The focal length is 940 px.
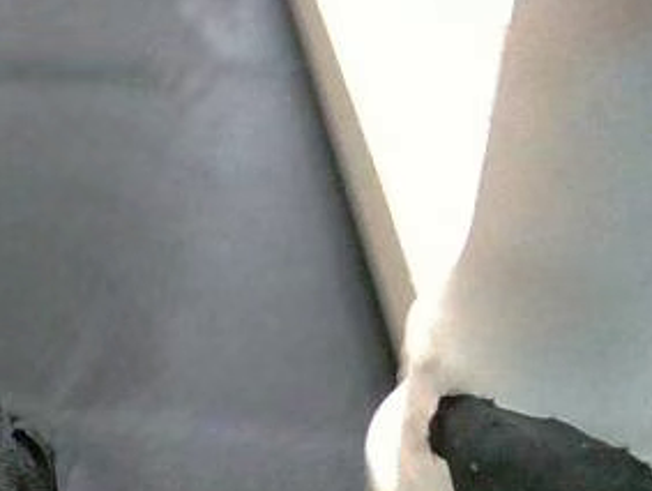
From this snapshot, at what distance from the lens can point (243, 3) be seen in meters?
0.42

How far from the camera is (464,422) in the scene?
11.3 centimetres

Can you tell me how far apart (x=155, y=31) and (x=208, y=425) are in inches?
8.78

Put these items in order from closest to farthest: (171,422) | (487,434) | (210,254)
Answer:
(487,434)
(171,422)
(210,254)

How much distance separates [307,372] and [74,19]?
0.23 meters

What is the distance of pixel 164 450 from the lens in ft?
0.71

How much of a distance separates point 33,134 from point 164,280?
10.1cm

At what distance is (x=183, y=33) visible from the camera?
395 millimetres

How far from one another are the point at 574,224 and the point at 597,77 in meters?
0.02

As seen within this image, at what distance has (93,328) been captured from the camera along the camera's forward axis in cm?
25.0

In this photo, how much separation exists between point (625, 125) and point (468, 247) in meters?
0.03

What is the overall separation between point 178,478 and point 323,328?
63 mm

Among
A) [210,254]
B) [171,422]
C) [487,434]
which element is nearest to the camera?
[487,434]

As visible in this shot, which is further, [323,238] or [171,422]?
[323,238]

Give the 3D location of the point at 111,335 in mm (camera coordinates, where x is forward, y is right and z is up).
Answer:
(248, -58, -24)

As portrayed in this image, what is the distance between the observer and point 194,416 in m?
0.23

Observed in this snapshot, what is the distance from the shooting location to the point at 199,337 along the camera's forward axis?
24.9cm

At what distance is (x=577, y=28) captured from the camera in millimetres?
107

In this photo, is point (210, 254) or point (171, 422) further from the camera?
point (210, 254)

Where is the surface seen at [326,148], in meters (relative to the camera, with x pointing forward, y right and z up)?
(0.326, -0.001, 0.032)

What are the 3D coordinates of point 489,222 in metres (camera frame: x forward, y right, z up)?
(0.123, 0.020, 0.003)

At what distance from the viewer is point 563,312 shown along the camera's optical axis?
120mm
